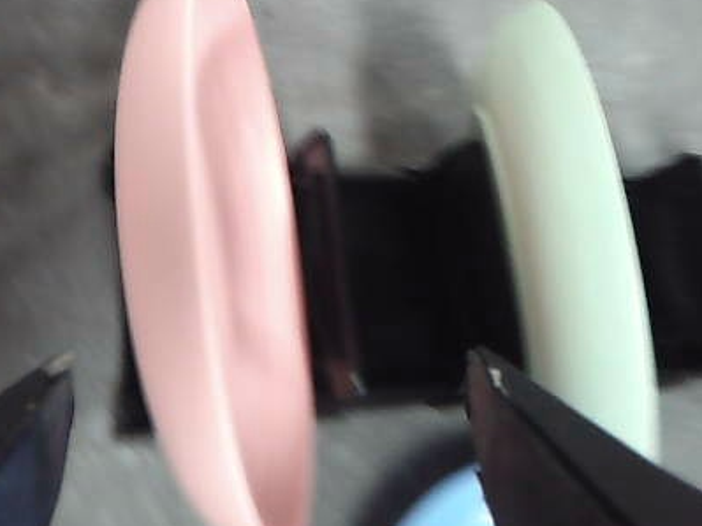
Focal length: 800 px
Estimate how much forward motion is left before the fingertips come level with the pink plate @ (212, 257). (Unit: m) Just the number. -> 0.070
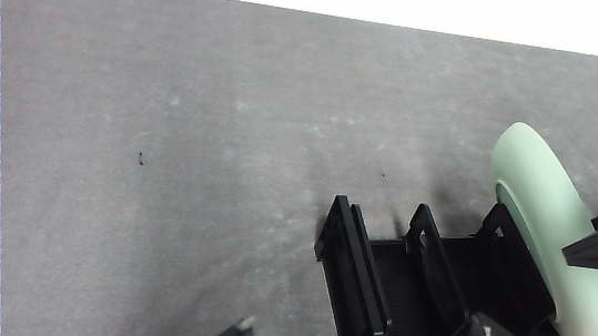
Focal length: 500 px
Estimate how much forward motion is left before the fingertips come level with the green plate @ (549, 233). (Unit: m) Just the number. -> 0.206
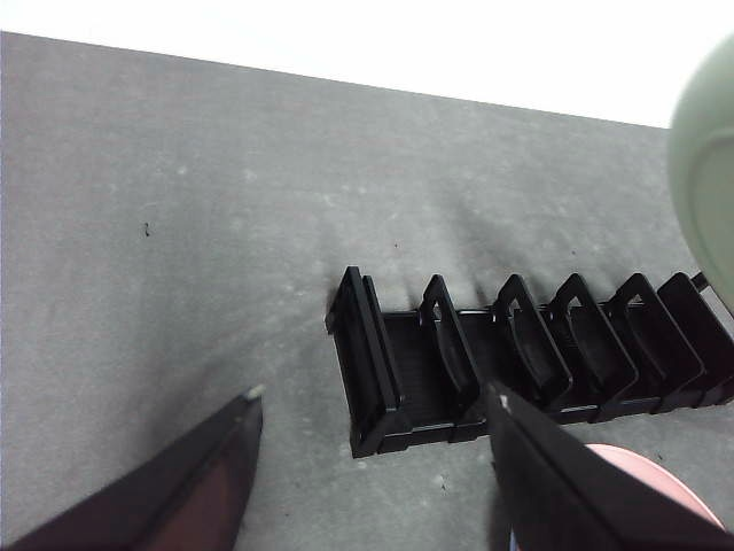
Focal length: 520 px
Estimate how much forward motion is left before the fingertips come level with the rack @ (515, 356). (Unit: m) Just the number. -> 0.306
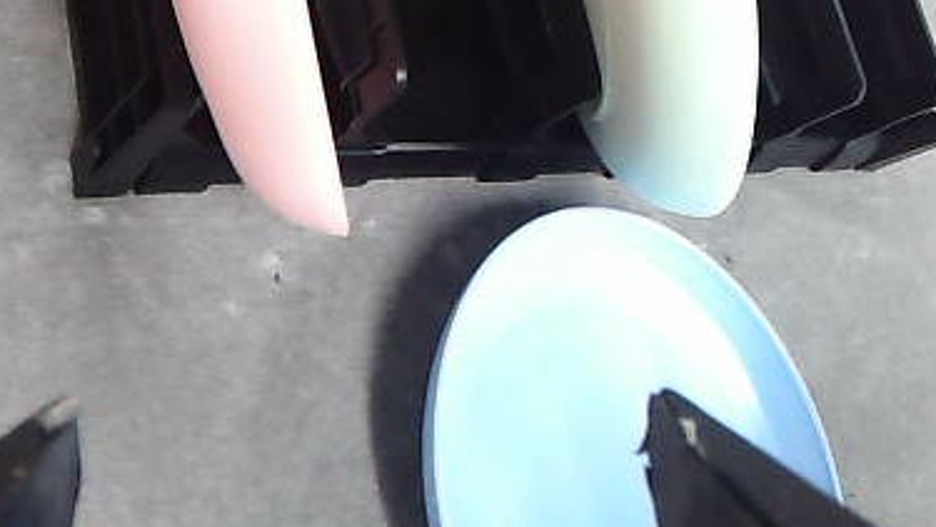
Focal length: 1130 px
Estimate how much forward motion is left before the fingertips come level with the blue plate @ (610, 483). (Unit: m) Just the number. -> 0.240
